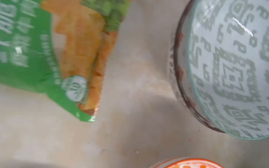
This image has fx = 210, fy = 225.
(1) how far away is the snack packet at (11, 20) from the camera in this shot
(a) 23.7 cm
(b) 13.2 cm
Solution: b
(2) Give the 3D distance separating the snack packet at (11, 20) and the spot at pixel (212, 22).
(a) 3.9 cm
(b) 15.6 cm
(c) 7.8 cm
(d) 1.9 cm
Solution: b
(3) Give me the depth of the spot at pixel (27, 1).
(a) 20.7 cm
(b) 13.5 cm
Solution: b
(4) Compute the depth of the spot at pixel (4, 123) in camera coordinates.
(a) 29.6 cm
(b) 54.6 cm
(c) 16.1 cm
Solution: c
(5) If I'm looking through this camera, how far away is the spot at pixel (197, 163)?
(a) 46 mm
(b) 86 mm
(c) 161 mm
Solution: c
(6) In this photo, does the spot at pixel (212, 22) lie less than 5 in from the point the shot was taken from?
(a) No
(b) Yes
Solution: a
